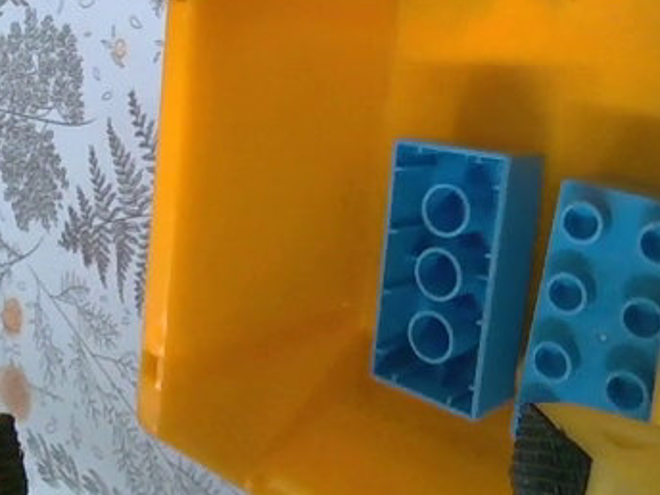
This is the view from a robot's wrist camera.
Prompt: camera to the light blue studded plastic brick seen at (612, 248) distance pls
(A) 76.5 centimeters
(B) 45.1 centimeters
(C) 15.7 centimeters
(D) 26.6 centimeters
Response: C

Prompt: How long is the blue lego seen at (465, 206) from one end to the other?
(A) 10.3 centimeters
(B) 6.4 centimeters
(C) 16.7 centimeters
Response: B

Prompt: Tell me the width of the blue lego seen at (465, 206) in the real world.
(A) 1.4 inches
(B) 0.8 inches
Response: A

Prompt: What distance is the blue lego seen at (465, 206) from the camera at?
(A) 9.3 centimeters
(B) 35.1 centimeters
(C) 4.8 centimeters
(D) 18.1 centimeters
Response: D

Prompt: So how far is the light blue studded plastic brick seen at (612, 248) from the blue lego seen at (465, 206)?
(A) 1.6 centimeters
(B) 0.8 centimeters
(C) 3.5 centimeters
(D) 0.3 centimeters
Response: C

